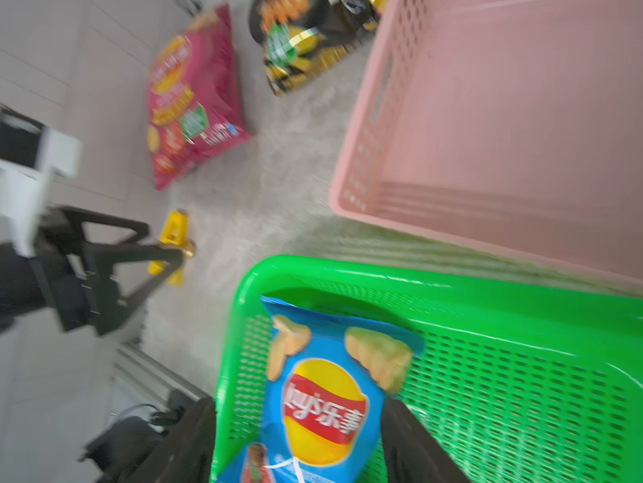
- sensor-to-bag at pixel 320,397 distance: 24.2 centimetres
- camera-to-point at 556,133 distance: 26.8 centimetres
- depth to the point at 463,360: 26.7 centimetres
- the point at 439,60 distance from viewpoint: 33.2 centimetres
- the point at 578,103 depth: 26.4 centimetres
